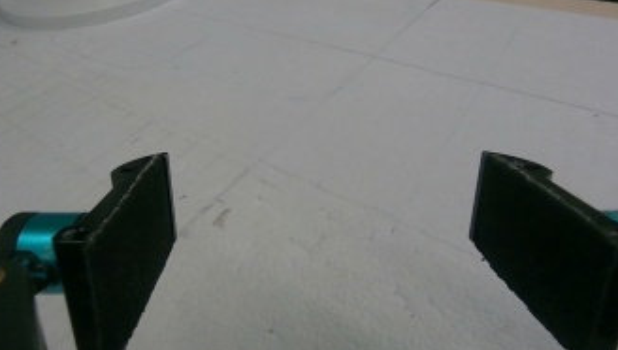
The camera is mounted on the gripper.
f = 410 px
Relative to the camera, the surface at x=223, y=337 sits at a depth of 5.6 in.
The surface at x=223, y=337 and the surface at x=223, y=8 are 12.2 in apart.
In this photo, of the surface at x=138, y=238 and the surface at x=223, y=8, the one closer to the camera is the surface at x=138, y=238.
